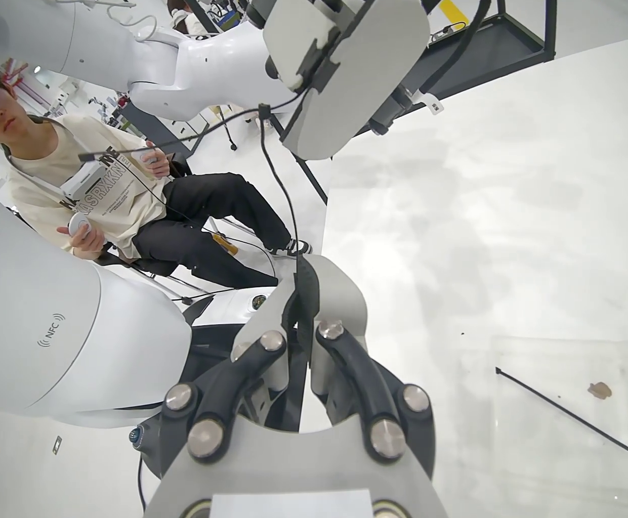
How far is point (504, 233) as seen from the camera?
24.1 cm

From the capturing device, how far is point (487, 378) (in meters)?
0.195

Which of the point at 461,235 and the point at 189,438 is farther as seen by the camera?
the point at 461,235

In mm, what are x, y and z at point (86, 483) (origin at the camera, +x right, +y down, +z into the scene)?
(-1204, 1195, 1147)

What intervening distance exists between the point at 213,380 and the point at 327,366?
0.034 meters

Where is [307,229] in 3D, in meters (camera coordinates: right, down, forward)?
(-0.039, -0.120, 1.084)

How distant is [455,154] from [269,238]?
28.01 inches

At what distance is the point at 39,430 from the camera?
1.514m

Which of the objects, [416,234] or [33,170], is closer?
[416,234]

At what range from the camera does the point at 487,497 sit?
161 millimetres

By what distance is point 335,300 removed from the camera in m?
0.084

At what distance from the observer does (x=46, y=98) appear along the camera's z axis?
8.526ft

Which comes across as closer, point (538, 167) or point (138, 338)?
point (538, 167)

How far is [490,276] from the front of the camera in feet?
0.754

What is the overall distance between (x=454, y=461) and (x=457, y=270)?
158mm

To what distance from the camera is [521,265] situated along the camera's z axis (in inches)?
8.69

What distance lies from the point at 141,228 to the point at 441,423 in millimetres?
855

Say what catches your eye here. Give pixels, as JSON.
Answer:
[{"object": "small brown scrap", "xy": [599, 390]}, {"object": "clear plastic sheet", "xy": [538, 449]}]
